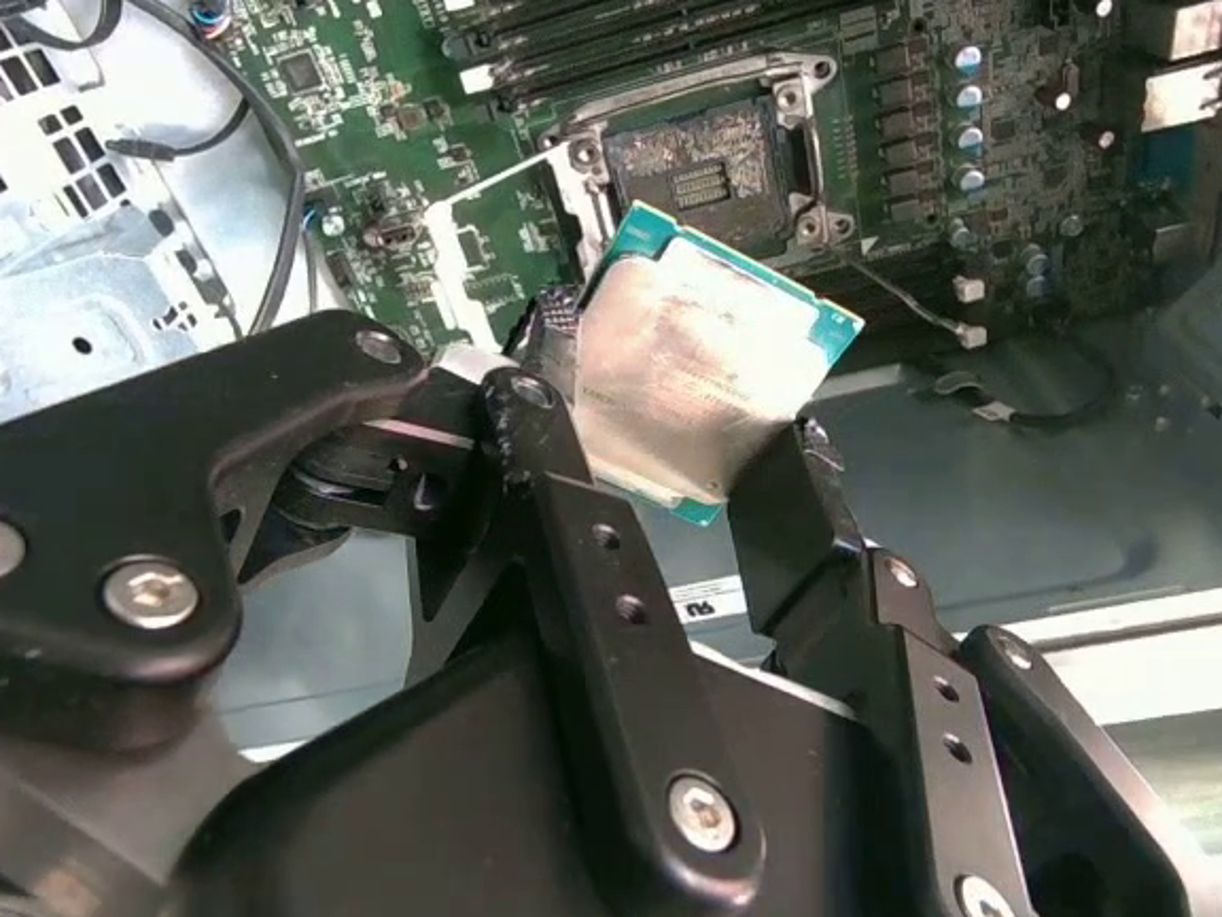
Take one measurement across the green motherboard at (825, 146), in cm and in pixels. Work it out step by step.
Actual size ≈ 29.2 cm
Edge pixels: (300, 146), (1140, 146)
Apparent size = 1140 - 300 = 840 px
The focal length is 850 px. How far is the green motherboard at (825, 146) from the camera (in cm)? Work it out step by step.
Depth = focal length · actual size / apparent size = 850 · 29.2 / 840 = 29.5 cm
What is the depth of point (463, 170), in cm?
29.9
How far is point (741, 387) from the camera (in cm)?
14.0
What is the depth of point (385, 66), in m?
0.279
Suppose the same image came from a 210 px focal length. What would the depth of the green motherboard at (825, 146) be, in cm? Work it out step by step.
Depth = focal length · actual size / apparent size = 210 · 29.2 / 840 = 7.3 cm
